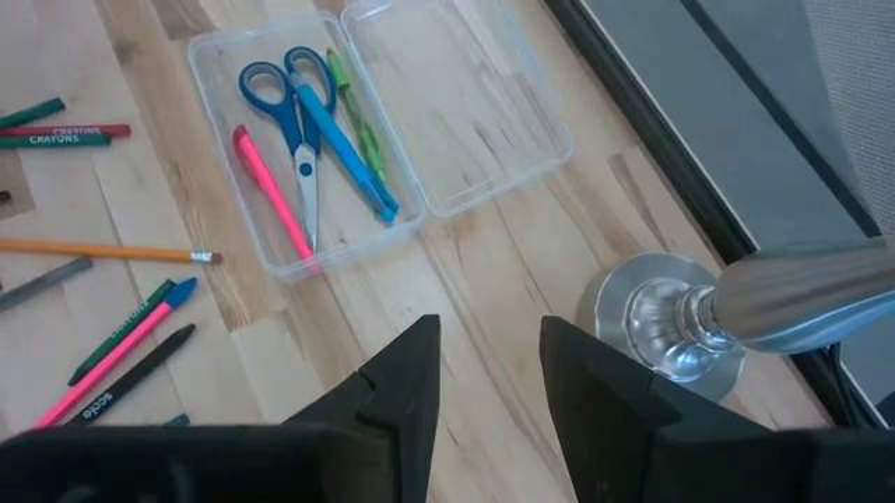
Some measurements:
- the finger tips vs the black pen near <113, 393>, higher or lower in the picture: higher
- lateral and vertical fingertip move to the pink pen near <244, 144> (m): 0.174 to the left and 0.012 up
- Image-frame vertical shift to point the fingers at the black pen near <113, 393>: down
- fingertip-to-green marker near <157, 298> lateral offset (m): 0.218 to the left
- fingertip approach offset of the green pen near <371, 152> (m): 0.291
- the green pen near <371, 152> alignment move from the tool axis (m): 0.076 to the left and 0.002 up
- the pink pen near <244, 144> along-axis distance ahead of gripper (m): 0.272
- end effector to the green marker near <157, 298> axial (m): 0.192
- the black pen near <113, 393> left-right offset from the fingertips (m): 0.231 to the left
